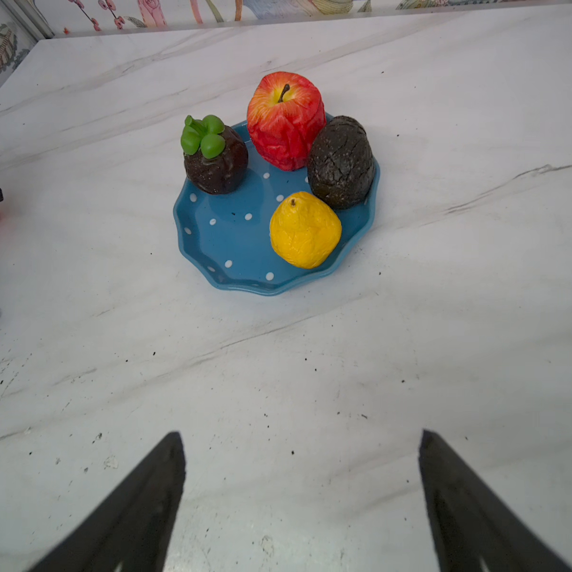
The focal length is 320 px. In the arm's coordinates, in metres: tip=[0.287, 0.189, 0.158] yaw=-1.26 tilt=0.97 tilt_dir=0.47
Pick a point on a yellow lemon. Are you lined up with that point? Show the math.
Yellow lemon: at (304, 229)
Where the gripper would land if it went straight down: (348, 456)
Offset right in the picture: about -0.019 m
Offset up in the picture: about 0.138 m
Picture right, in the arm's axes = (cos(yaw), sin(yaw)) = (cos(-1.26), sin(-1.26)) = (0.306, -0.952)
Picture up, in the arm's axes = (-sin(yaw), cos(yaw)) = (0.952, 0.306)
Move = offset right * picture right + offset up * picture up = -0.019 * (0.306, -0.952) + 0.138 * (0.952, 0.306) = (0.126, 0.060) m
Target = tip + move = (0.287, 0.189) + (0.126, 0.060) = (0.413, 0.249) m
Length of the move = sqrt(0.126^2 + 0.060^2) = 0.140 m
Lined up (within 0.02 m)? 0.140 >= 0.02, so no
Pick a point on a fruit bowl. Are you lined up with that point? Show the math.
Fruit bowl: at (250, 287)
Where the gripper would land if it went straight down: (348, 456)
Offset right in the picture: about -0.071 m
Offset up in the picture: about 0.114 m
Picture right, in the arm's axes = (cos(yaw), sin(yaw)) = (cos(-1.26), sin(-1.26)) = (0.306, -0.952)
Picture up, in the arm's axes = (-sin(yaw), cos(yaw)) = (0.952, 0.306)
Move = offset right * picture right + offset up * picture up = -0.071 * (0.306, -0.952) + 0.114 * (0.952, 0.306) = (0.087, 0.102) m
Target = tip + move = (0.287, 0.189) + (0.087, 0.102) = (0.374, 0.291) m
Length of the move = sqrt(0.087^2 + 0.102^2) = 0.134 m
Lined up (within 0.02 m)? 0.134 >= 0.02, so no
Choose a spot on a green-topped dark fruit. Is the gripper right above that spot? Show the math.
Green-topped dark fruit: at (214, 158)
Where the gripper would land if it went straight down: (348, 456)
Offset right in the picture: about -0.101 m
Offset up in the picture: about 0.219 m
Picture right, in the arm's axes = (cos(yaw), sin(yaw)) = (cos(-1.26), sin(-1.26)) = (0.306, -0.952)
Picture up, in the arm's axes = (-sin(yaw), cos(yaw)) = (0.952, 0.306)
Move = offset right * picture right + offset up * picture up = -0.101 * (0.306, -0.952) + 0.219 * (0.952, 0.306) = (0.178, 0.163) m
Target = tip + move = (0.287, 0.189) + (0.178, 0.163) = (0.465, 0.352) m
Length of the move = sqrt(0.178^2 + 0.163^2) = 0.241 m
Lined up (within 0.02 m)? 0.241 >= 0.02, so no
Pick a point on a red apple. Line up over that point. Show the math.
Red apple: at (286, 121)
Where the gripper would land if it went straight down: (348, 456)
Offset right in the picture: about -0.031 m
Offset up in the picture: about 0.231 m
Picture right, in the arm's axes = (cos(yaw), sin(yaw)) = (cos(-1.26), sin(-1.26)) = (0.306, -0.952)
Picture up, in the arm's axes = (-sin(yaw), cos(yaw)) = (0.952, 0.306)
Move = offset right * picture right + offset up * picture up = -0.031 * (0.306, -0.952) + 0.231 * (0.952, 0.306) = (0.210, 0.100) m
Target = tip + move = (0.287, 0.189) + (0.210, 0.100) = (0.497, 0.289) m
Length of the move = sqrt(0.210^2 + 0.100^2) = 0.233 m
Already lined up (within 0.02 m)? 0.233 >= 0.02, so no
